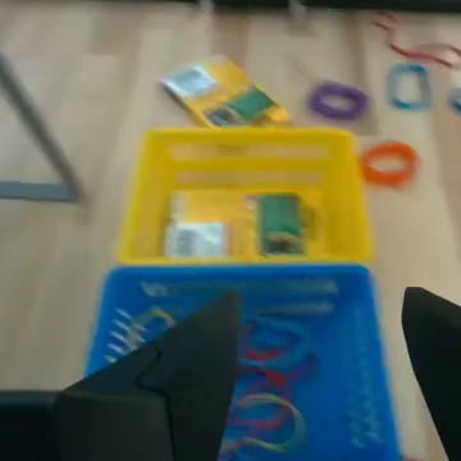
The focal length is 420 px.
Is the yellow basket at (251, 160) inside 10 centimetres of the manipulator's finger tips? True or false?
False

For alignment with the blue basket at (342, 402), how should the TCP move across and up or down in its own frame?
Right 2.2 centimetres, then down 12.9 centimetres

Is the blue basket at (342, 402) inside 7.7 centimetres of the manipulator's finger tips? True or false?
False

